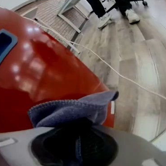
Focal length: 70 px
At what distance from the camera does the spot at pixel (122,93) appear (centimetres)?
Roughly 31.5 cm.
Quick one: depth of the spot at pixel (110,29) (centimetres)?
Roughly 66.2 cm.
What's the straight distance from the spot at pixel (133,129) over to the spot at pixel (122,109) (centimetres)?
Roughly 10.1 cm.
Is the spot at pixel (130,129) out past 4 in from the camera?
Yes.
